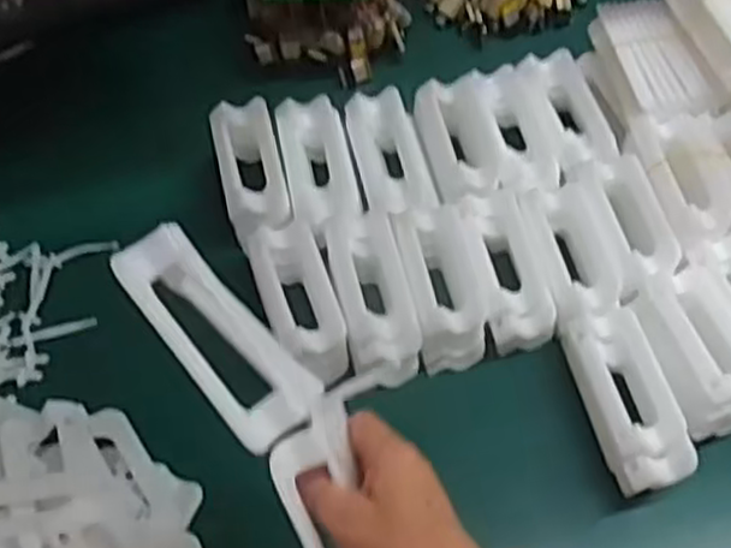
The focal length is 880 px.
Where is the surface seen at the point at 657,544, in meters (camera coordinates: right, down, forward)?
(0.212, 0.197, 0.618)

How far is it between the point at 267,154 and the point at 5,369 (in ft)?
0.886

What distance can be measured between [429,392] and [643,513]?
0.609ft

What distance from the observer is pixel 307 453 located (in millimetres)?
439

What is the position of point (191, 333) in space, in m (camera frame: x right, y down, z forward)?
(-0.084, 0.029, 0.428)

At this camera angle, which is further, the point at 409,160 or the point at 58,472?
the point at 409,160

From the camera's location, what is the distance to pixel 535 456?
66.5cm

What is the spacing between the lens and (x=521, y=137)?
80.3 centimetres

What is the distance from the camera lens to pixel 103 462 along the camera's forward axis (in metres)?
0.617

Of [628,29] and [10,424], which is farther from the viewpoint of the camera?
[628,29]

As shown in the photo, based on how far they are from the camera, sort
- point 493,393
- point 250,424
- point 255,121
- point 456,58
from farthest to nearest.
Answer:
point 456,58 > point 255,121 > point 493,393 > point 250,424

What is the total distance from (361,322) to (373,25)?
1.154 ft

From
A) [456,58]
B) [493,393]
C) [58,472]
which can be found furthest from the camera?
[456,58]

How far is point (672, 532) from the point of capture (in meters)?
0.622

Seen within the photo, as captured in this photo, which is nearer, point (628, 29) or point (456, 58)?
point (628, 29)

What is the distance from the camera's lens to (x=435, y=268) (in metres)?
0.735

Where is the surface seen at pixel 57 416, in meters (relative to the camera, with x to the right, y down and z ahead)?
(-0.213, 0.099, 0.616)

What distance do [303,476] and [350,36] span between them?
54.1 centimetres

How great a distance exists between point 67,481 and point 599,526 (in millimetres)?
374

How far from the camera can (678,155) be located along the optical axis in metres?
0.723

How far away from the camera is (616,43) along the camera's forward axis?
773 mm

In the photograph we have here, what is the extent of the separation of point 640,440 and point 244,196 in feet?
1.180

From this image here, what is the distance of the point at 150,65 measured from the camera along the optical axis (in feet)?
3.177
